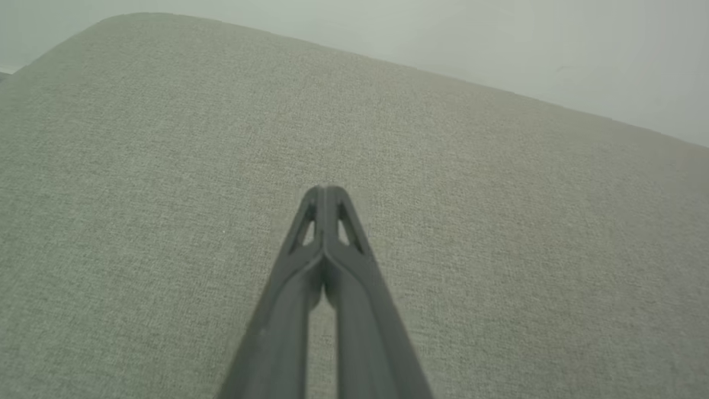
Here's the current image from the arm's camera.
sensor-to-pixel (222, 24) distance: 41.0 cm
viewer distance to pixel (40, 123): 23.5 cm
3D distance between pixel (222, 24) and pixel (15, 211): 31.1 cm
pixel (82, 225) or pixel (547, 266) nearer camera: pixel (82, 225)
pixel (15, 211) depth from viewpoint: 18.8 cm
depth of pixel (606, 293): 24.9 cm
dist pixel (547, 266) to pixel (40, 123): 35.6 cm
